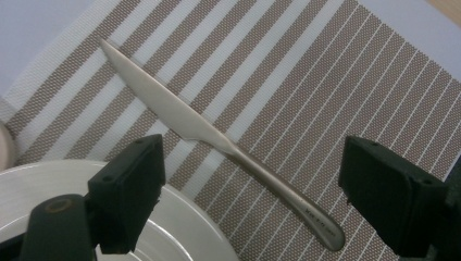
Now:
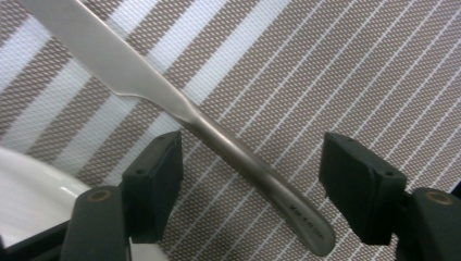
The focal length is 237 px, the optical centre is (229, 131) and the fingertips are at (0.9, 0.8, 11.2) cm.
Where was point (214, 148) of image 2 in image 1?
[248, 171]
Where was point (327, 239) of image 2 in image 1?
[338, 237]
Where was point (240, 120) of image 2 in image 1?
[264, 151]
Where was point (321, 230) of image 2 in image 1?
[331, 228]
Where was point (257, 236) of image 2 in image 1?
[284, 237]
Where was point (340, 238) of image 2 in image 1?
[350, 238]
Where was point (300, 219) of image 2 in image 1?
[314, 220]
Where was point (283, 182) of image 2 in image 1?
[298, 193]
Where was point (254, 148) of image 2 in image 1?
[276, 170]
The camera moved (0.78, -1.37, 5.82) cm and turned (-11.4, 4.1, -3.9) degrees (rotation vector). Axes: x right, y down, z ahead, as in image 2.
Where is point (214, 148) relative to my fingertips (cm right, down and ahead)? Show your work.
In image 1: (248, 171)
Lens distortion: small
Corrected for the turn = (248, 171) rotated by (11.4, -4.1, 3.9) degrees = (230, 124)
Parallax in y = 124 - 148 = -24 px
Pixels from centre = 124 - 131 = -7 px
Depth = (focal length * move down - pixels from centre * move ahead) / parallax = (237 * (-1.37) - (-7) * 5.82) / (-24) = (-324.69 - (-40.74)) / (-24) = -283.95 / (-24) = 11.8 cm
Right of the camera = (x - centre x) * depth / focal length = (214 - 229) * 11.8 / 237 = -0.7 cm
Down from the camera = (y - centre y) * depth / focal length = (148 - 131) * 11.8 / 237 = 0.8 cm
Offset = (right, down, depth) - fingertips = (-0.7, 0.8, 11.8) - (0.9, 0.8, 11.2) = (-1.6, 0.0, 0.6) cm
If I closed now, would that point be between the fingertips? maybe
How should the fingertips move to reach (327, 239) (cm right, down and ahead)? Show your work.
In image 1: (338, 237)
Lens distortion: small
Corrected for the turn = (338, 237) rotated by (11.4, -4.1, 3.9) degrees = (307, 188)
Parallax in y = 188 - 239 = -51 px
Pixels from centre = 188 - 131 = 57 px
Depth = (focal length * move down - pixels from centre * move ahead) / parallax = (237 * (-1.37) - 57 * 5.82) / (-51) = (-324.69 - 331.74) / (-51) = -656.43 / (-51) = 12.9 cm
Right of the camera = (x - centre x) * depth / focal length = (327 - 229) * 12.9 / 237 = 5.3 cm
Down from the camera = (y - centre y) * depth / focal length = (239 - 131) * 12.9 / 237 = 5.9 cm
Offset = (right, down, depth) - fingertips = (5.3, 5.9, 12.9) - (0.9, 0.8, 11.2) = (4.4, 5.1, 1.7) cm
If I closed now, would that point be between the fingertips? no
